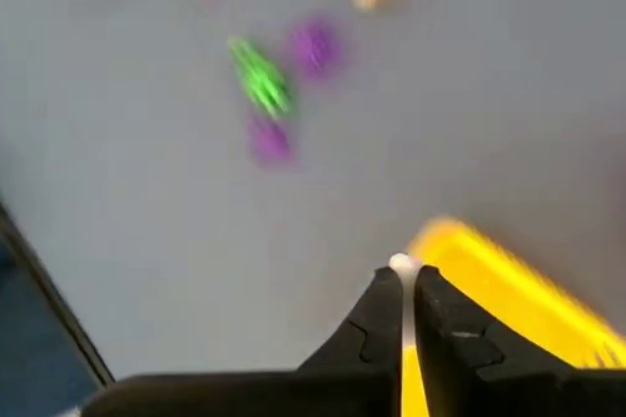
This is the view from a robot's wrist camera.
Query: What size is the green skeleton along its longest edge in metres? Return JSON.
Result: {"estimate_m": 0.045}
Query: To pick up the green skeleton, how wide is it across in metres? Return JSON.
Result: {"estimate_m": 0.019}
